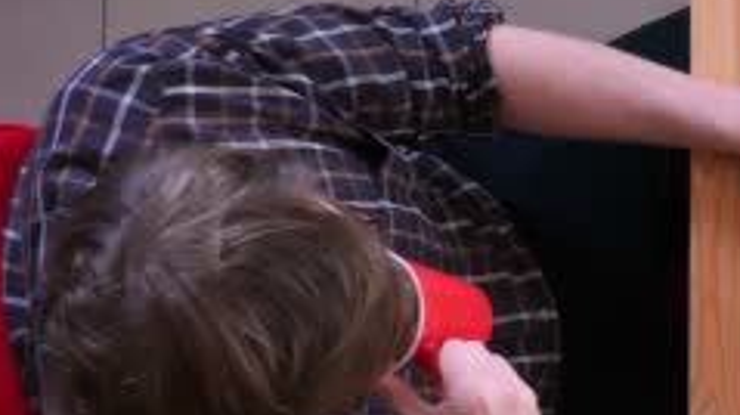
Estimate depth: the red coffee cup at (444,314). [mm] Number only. 1387
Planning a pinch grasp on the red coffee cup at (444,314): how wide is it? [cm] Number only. 7.9
